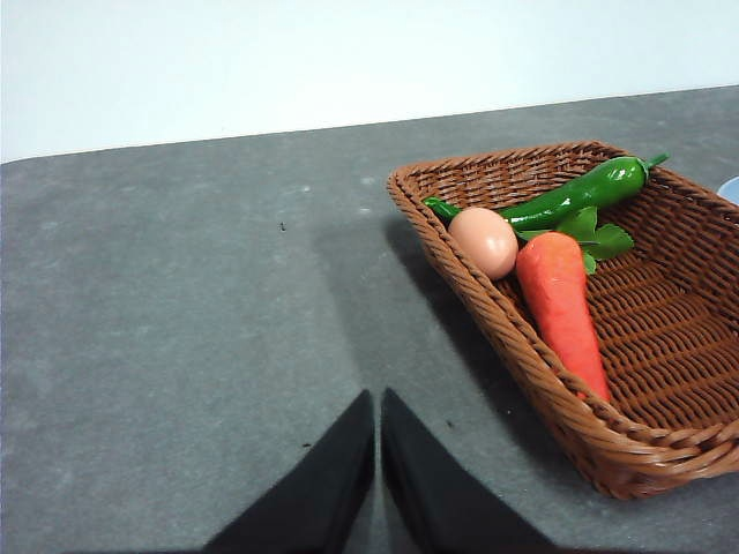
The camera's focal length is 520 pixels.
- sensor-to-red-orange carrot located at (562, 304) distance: 29 cm
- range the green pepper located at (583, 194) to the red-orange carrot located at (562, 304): 14 cm
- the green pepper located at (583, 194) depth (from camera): 39 cm
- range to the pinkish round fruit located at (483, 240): 34 cm
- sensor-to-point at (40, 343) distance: 34 cm
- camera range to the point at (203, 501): 24 cm
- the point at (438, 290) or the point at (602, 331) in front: the point at (602, 331)
